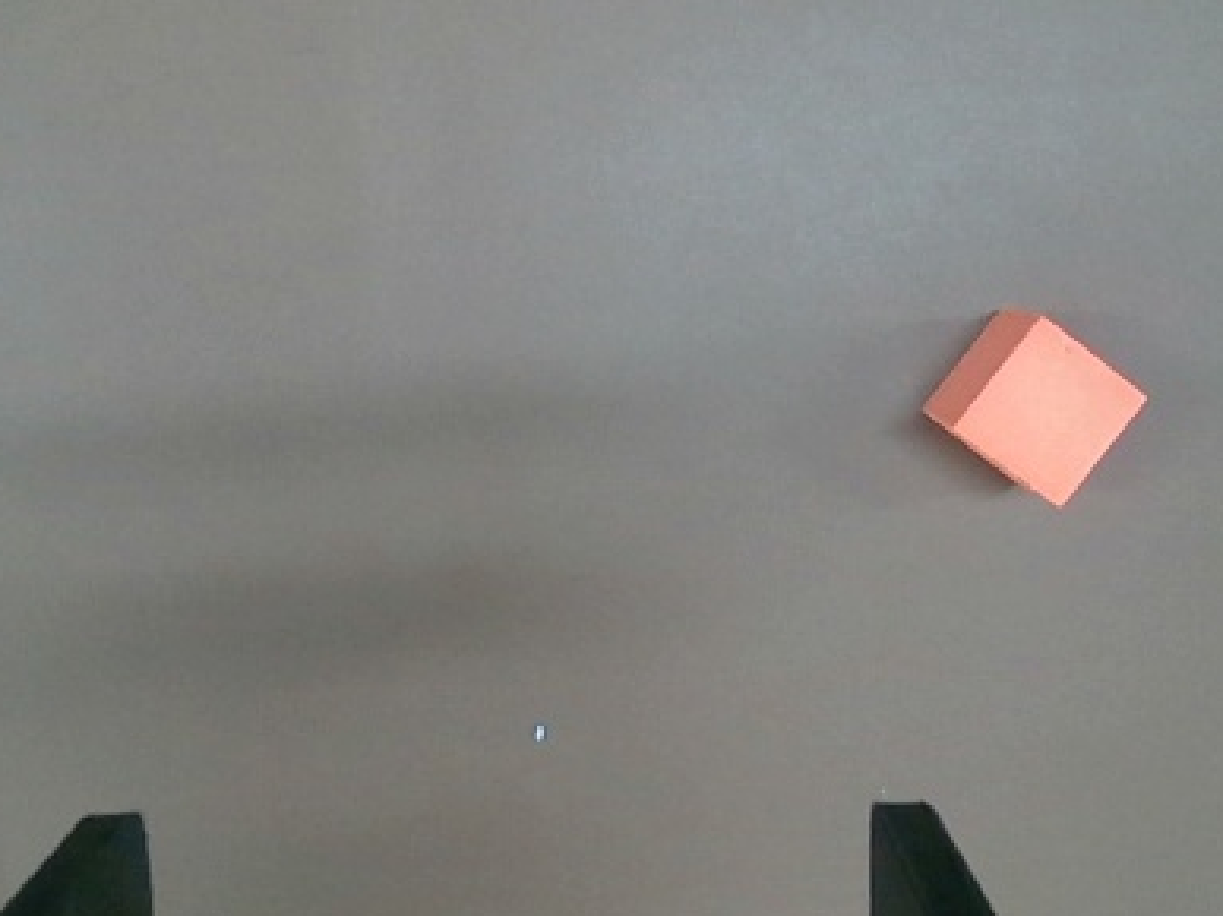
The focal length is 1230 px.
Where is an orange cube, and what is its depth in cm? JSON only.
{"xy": [1031, 396], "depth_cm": 52.8}
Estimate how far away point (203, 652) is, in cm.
60.9
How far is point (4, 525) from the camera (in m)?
0.61
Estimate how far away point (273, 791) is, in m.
0.61
